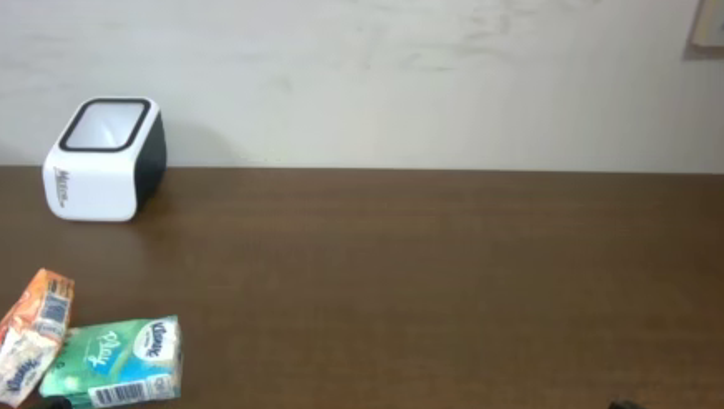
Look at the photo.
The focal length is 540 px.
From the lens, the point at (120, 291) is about forty-one centimetres away.
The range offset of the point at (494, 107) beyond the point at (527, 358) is twenty-six centimetres.
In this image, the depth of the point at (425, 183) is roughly sixty centimetres.
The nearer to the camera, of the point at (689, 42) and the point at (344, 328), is the point at (344, 328).
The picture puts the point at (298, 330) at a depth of thirty-seven centimetres.
